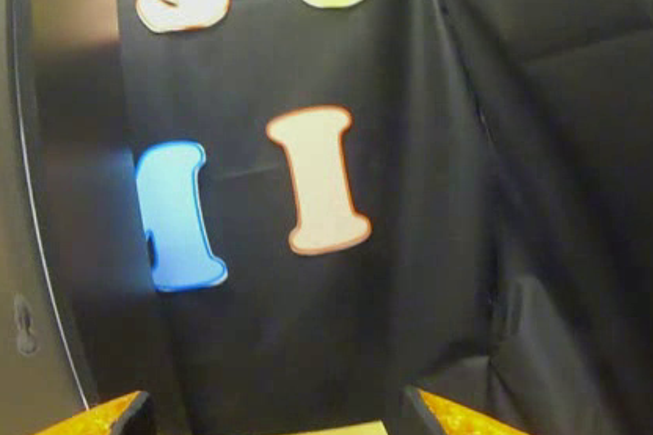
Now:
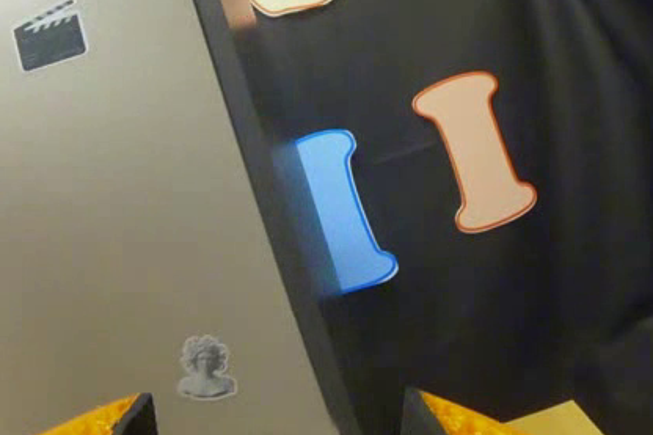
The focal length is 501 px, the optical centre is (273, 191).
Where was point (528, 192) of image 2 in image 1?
[363, 224]
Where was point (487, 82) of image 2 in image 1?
[341, 117]
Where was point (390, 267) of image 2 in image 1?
[219, 273]
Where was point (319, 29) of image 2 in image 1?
[196, 48]
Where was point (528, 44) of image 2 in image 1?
[393, 86]
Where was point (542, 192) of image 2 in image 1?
[378, 225]
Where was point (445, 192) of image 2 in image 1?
[283, 213]
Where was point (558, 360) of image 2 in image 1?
[381, 383]
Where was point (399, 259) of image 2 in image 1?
[230, 268]
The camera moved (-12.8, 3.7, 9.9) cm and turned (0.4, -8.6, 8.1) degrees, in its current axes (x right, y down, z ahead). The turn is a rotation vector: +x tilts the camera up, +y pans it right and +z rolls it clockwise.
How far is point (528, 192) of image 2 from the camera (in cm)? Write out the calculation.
In image 1: (363, 224)
Lens distortion: too large to triangulate
Depth by eye ≈ 80.6 cm
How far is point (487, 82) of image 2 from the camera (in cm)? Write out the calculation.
In image 1: (341, 117)
Lens distortion: too large to triangulate
Depth by eye ≈ 80.5 cm
